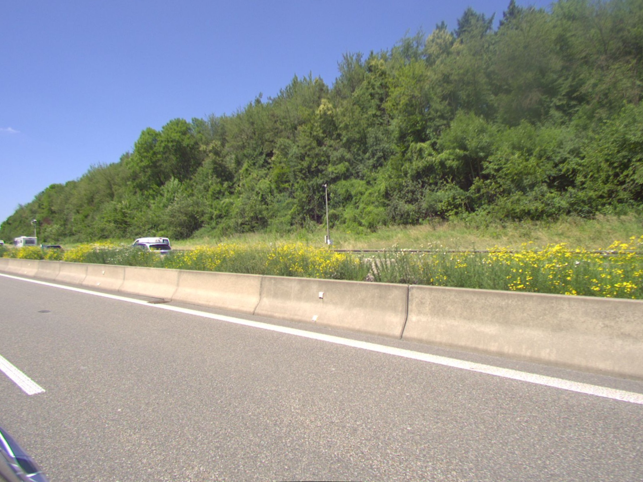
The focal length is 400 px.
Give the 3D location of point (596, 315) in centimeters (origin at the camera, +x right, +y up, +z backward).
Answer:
(314, -82, -459)

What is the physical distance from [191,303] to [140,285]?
3.32 metres

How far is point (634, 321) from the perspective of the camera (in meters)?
4.37

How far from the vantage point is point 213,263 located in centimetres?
1076

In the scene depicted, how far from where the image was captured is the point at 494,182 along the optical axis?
105 feet

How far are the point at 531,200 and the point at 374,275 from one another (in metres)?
23.9

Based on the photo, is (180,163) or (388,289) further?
(180,163)

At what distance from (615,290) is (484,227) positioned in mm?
26227

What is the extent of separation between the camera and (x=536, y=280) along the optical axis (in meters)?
5.69

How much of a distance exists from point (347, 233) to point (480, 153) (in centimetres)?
1336

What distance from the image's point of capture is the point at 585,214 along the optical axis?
26.8 meters

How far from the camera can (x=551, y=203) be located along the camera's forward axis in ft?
92.1

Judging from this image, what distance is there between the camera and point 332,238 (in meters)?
38.0

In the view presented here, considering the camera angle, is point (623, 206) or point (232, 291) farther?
point (623, 206)

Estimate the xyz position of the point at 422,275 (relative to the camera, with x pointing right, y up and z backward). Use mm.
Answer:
(1854, -613, -7393)

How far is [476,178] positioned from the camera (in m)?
35.8

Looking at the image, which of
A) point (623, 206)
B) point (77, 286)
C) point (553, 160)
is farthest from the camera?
point (553, 160)

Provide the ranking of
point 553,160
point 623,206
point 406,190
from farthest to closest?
point 406,190, point 553,160, point 623,206

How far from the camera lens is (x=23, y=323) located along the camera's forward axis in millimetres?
7850

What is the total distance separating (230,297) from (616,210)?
27.7 meters

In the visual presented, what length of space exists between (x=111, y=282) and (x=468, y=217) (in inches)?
1055

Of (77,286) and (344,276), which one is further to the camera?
(77,286)

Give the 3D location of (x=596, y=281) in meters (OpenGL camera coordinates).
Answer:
(3.67, -0.53, -5.36)
